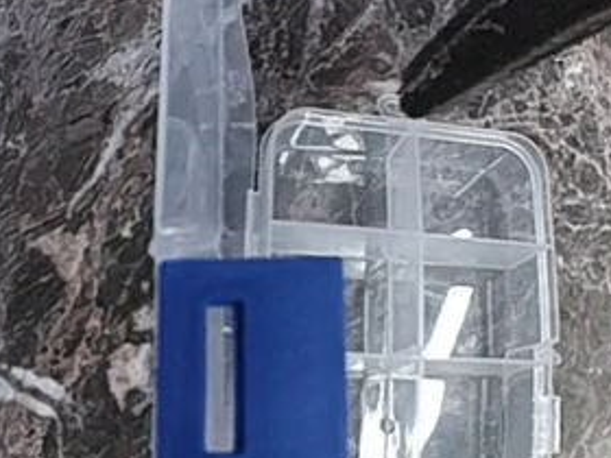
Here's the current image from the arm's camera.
Query: How far does pixel <18, 27> lie from the point of view of this shot in cm? Return JSON.
Result: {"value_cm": 19.9}
Query: What's the distance to pixel <300, 234> from the camera position in cm? Return JSON.
Result: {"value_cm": 17.3}
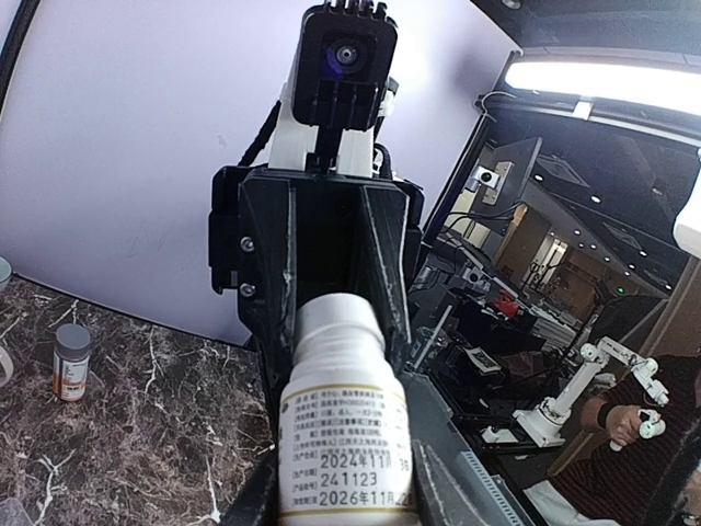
Query: How far does pixel <124, 151> lie from the point of view of this shot in cm? Return JSON.
Result: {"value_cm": 62.4}
Query: What's the distance to pixel <483, 495> from the camera position in cm? Return JSON.
Result: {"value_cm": 64.5}
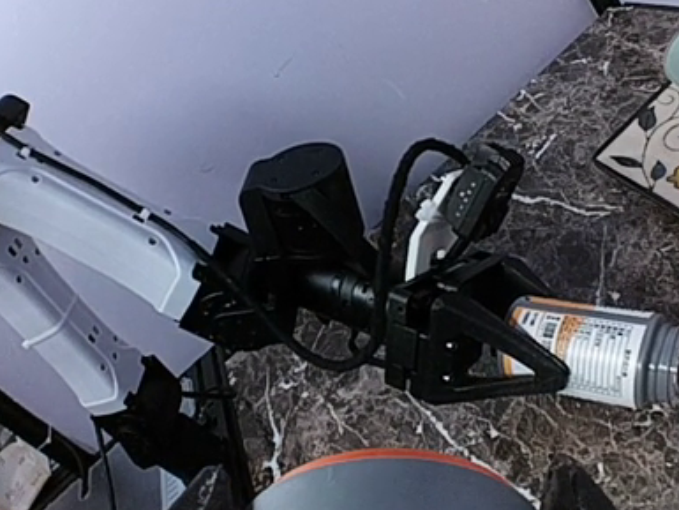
Query: How far does pixel <321, 293> lie from the point of view of this shot in cm? Return JSON.
Result: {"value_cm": 40.6}
Query: What's the distance to pixel <129, 9> from the camera position in cm? Return JSON.
Result: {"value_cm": 61.4}
